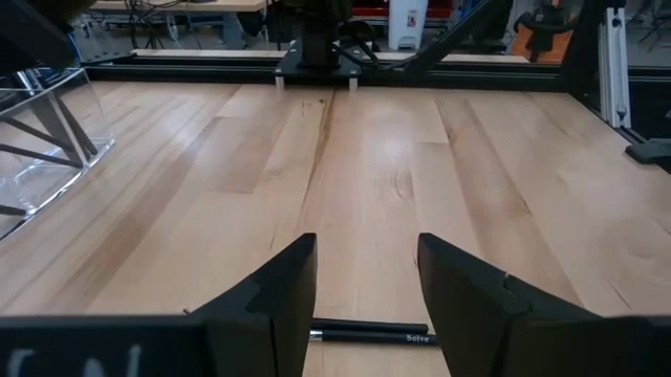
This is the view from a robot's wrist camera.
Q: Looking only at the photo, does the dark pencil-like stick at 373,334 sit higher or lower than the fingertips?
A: lower
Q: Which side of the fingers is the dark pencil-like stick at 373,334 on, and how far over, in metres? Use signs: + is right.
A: +0.009
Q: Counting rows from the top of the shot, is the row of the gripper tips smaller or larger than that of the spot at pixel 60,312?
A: smaller
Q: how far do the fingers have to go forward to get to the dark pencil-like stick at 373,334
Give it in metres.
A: 0.053
